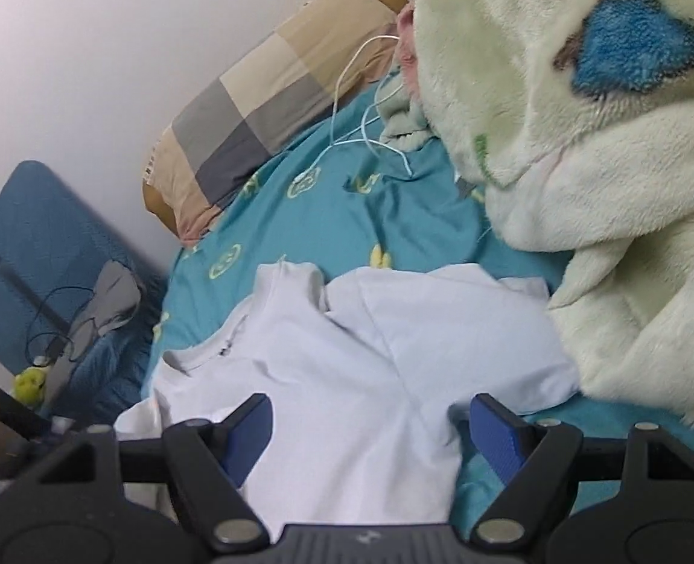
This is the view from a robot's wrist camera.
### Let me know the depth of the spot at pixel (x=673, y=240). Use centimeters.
14.5

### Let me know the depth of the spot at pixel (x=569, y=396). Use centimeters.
22.9

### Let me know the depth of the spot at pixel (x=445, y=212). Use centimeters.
46.2

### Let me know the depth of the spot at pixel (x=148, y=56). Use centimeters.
101.3

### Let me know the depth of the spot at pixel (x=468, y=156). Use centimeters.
30.2

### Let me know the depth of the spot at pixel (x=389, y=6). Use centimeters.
89.8

